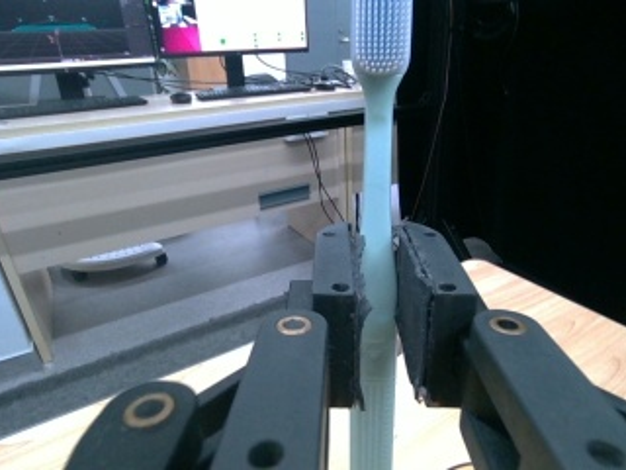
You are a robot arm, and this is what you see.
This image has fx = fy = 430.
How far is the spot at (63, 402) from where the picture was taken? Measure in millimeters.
Approximately 1240 mm.
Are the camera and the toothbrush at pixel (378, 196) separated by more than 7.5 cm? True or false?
True.
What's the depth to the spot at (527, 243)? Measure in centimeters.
142.1 cm or so.
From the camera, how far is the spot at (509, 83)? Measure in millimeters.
Estimated at 1336 mm.
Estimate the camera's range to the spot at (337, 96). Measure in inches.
Roughly 56.7 in.
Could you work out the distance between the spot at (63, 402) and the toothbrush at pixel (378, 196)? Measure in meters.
Best guess: 1.439 m.
